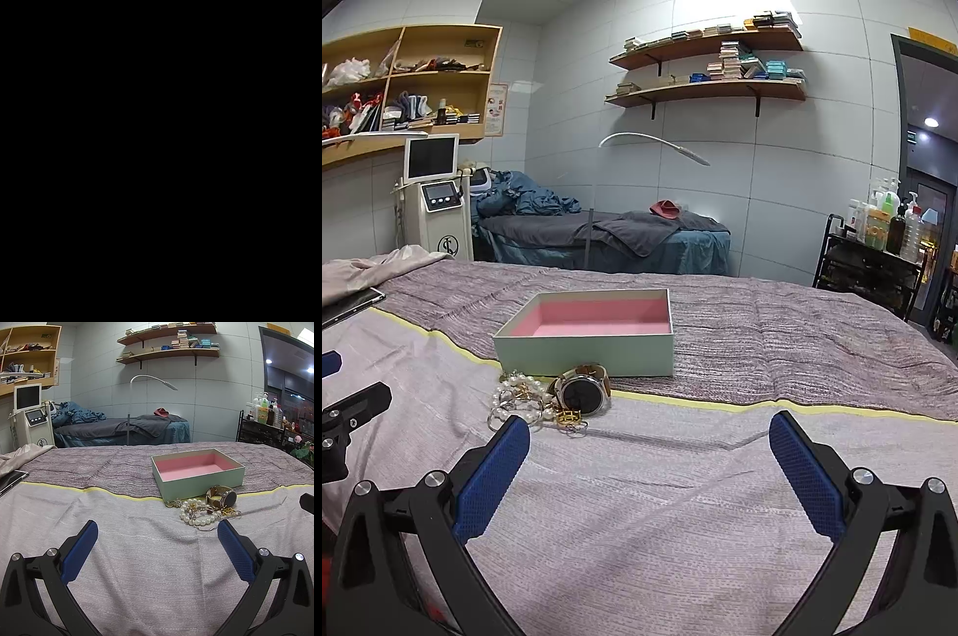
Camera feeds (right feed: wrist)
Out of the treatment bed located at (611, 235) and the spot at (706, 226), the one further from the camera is the spot at (706, 226).
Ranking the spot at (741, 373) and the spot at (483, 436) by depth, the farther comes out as the spot at (741, 373).
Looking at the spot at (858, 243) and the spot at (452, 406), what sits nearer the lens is the spot at (452, 406).
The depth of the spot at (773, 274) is 141.3 centimetres.
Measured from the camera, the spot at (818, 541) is 11.9 centimetres away.
